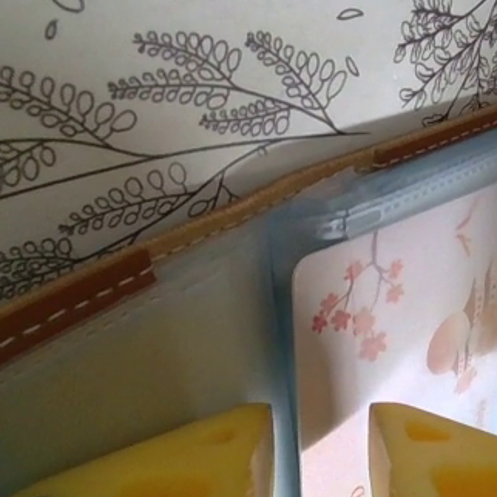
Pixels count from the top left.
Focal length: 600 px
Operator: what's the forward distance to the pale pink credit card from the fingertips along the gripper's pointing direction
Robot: 17 millimeters
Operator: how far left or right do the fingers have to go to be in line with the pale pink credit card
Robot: 14 millimeters right
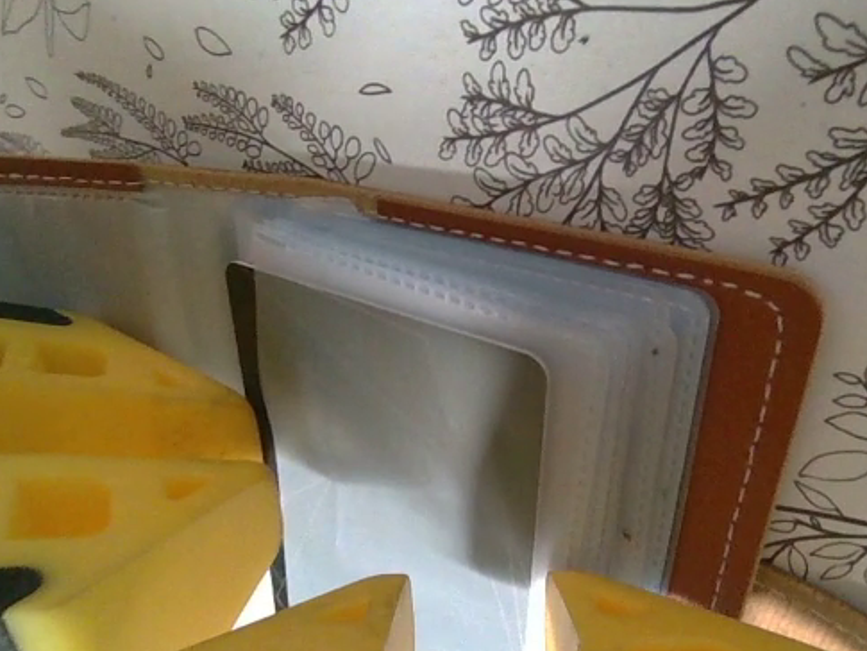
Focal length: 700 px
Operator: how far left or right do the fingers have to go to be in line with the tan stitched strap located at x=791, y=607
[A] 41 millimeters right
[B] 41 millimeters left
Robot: A
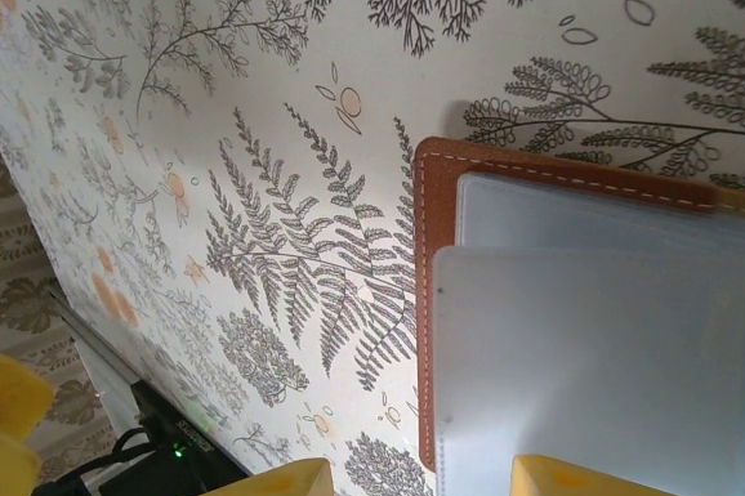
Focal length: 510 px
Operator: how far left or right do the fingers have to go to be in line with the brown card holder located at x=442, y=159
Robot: 5 millimeters right
